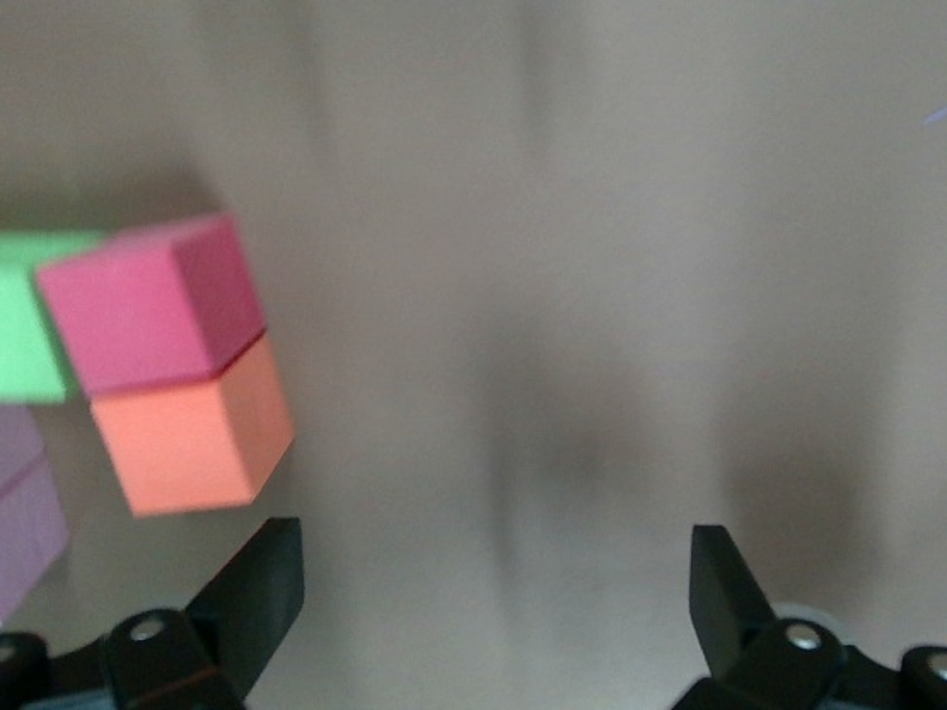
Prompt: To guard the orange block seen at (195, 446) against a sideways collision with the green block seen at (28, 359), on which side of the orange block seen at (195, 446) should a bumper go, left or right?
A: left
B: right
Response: A

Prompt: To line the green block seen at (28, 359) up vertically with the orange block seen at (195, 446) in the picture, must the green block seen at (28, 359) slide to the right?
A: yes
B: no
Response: A

